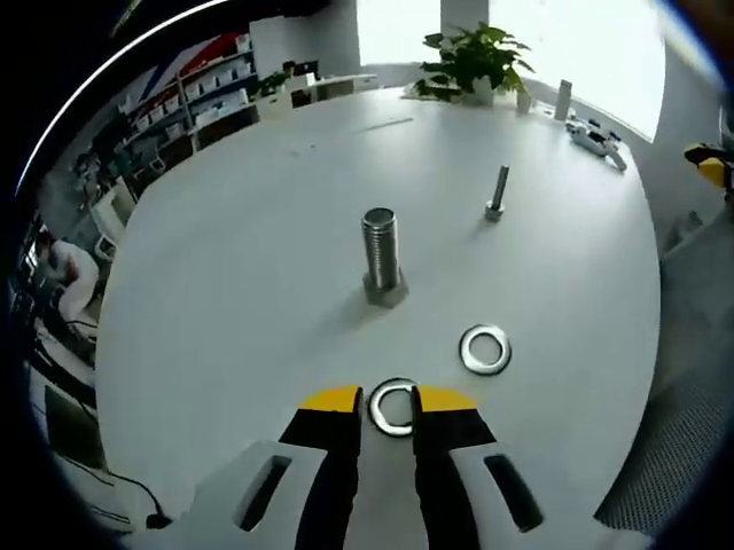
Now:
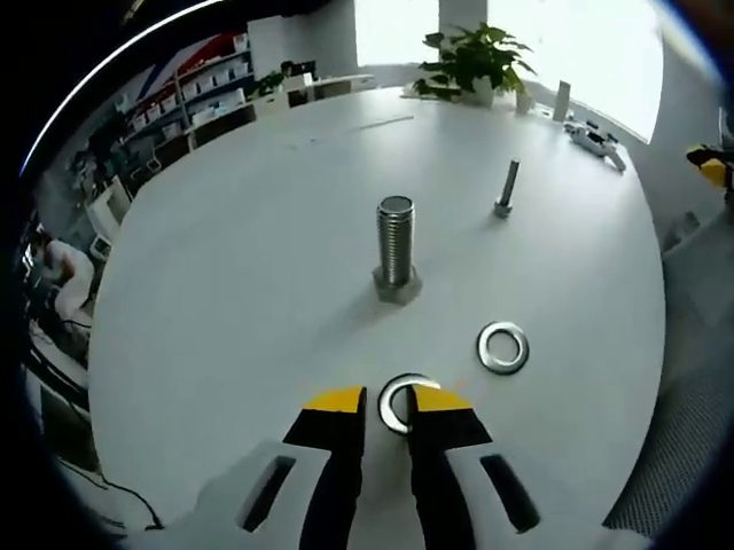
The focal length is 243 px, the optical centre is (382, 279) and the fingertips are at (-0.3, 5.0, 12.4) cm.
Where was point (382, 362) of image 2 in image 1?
[371, 364]
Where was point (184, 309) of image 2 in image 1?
[188, 314]
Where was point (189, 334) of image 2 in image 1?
[194, 338]
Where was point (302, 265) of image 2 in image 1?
[298, 270]
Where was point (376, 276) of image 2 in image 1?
[366, 281]
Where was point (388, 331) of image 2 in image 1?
[375, 334]
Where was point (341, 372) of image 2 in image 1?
[333, 374]
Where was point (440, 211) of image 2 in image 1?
[434, 215]
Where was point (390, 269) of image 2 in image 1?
[377, 275]
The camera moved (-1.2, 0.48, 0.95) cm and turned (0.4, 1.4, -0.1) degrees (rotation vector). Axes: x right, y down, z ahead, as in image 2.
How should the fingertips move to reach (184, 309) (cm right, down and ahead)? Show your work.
Match in image 1: (188, 314)
Lens distortion: too large to triangulate
Depth by eye ≈ 16.3 cm
Right of the camera ≈ -17.8 cm
Down from the camera ≈ 2.7 cm
Offset = (right, down, depth) − fingertips = (-17.8, 2.7, 16.3) − (-0.3, 5.0, 12.4) = (-17.5, -2.3, 3.9) cm
Would closing now pinch that exact spot? no
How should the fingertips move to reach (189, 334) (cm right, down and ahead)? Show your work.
Match in image 1: (194, 338)
Lens distortion: too large to triangulate
Depth by eye ≈ 14.8 cm
Right of the camera ≈ -15.6 cm
Down from the camera ≈ 4.4 cm
Offset = (right, down, depth) − fingertips = (-15.6, 4.4, 14.8) − (-0.3, 5.0, 12.4) = (-15.3, -0.6, 2.4) cm
Would closing now pinch that exact spot? no
